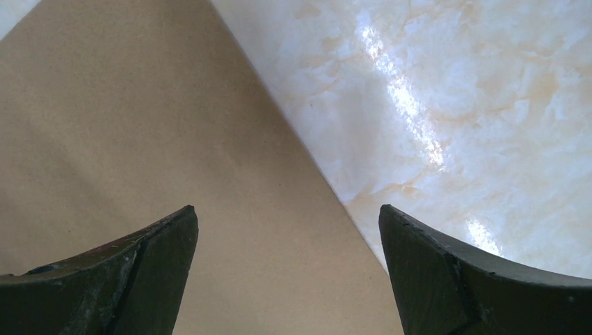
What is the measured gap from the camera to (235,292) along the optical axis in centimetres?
21.5

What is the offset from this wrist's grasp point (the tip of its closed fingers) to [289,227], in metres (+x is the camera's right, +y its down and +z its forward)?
(0.000, 0.016, 0.042)

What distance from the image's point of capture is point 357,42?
147 mm

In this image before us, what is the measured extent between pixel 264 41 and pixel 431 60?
3.25 inches

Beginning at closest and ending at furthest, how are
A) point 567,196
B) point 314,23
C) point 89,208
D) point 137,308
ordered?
point 137,308, point 314,23, point 567,196, point 89,208

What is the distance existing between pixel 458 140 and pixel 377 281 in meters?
0.106

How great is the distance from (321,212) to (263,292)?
77 mm

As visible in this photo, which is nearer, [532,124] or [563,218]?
[532,124]

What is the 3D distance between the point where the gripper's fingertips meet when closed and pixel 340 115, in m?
0.058

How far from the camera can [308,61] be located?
15.2cm

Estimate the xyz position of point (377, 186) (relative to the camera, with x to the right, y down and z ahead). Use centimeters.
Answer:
(4.7, 1.0, 17.7)

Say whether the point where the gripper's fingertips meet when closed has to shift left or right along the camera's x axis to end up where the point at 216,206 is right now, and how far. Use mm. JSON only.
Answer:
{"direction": "left", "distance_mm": 46}

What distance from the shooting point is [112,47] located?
0.154 meters

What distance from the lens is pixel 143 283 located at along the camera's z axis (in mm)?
93

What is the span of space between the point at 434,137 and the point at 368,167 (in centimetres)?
3.8

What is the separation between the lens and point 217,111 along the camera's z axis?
16.4cm

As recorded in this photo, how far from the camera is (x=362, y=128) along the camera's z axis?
16.3 cm

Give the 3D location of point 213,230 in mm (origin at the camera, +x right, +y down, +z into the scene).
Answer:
(-54, 40, 195)

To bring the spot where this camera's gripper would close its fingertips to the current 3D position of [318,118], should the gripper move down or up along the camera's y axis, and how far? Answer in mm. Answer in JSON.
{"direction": "up", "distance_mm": 48}

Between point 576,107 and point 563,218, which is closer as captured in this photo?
point 576,107

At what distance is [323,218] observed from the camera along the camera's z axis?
18.7cm

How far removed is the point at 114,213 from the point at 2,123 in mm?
79

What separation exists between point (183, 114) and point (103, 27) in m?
0.057

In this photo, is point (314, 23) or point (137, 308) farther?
point (314, 23)

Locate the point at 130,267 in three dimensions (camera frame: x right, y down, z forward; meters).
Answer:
(-0.048, 0.028, 0.086)

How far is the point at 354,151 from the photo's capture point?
0.553 ft

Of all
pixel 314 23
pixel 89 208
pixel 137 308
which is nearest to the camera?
pixel 137 308
